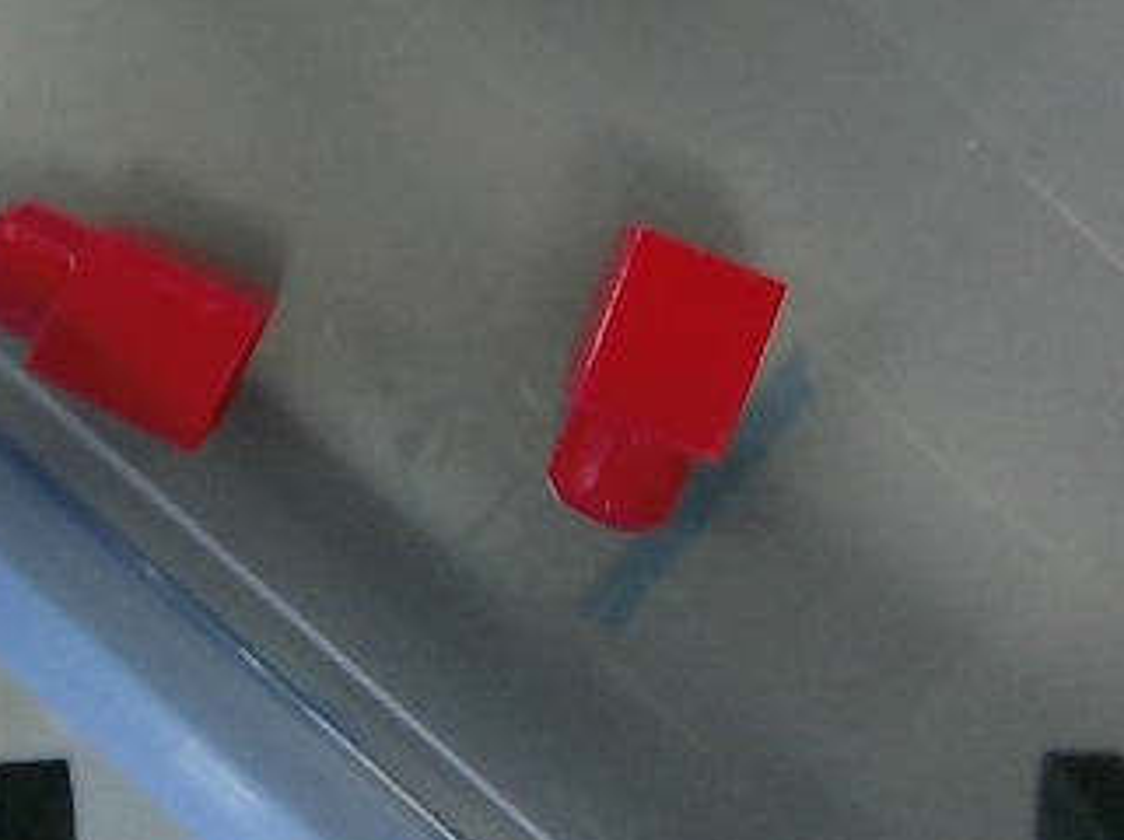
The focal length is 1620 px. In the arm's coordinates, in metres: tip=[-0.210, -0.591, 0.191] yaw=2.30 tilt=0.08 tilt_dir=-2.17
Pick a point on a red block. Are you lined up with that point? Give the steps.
Red block: pixel (131, 323)
Spot straight below the gripper: (515, 440)
Error right in the image ≈ -0.075 m
Error up in the image ≈ 0.029 m
Image right, in the arm's axes = (cos(yaw), sin(yaw)) = (cos(2.30), sin(2.30)) = (-0.666, 0.746)
Image up, in the arm's axes = (-sin(yaw), cos(yaw)) = (-0.746, -0.666)
Move = error right * image right + error up * image up = -0.075 * (-0.666, 0.746) + 0.029 * (-0.746, -0.666) = (0.028, -0.075) m
Target = tip + move = (-0.210, -0.591) + (0.028, -0.075) = (-0.182, -0.666) m
Length of the move = sqrt(0.028^2 + (-0.075)^2) = 0.080 m
Lined up (within 0.02 m)? 0.080 >= 0.02, so no
